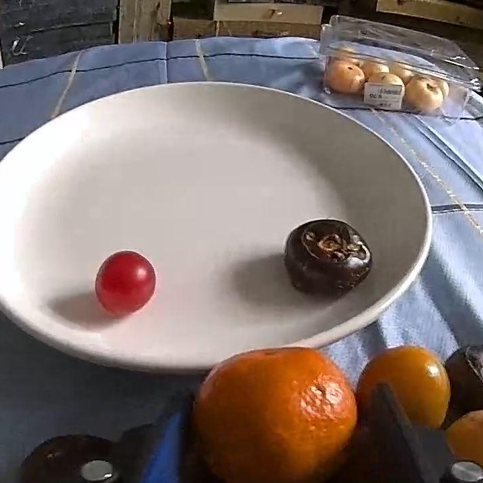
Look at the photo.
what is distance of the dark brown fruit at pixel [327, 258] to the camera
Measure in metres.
0.18 m.

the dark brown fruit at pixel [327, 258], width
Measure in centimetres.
4 cm.

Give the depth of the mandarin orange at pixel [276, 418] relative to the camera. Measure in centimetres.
10 cm.

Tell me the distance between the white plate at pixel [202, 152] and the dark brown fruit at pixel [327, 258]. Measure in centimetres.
15 cm.

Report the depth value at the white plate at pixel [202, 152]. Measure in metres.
0.28 m.

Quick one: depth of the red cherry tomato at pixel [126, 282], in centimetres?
16 cm.

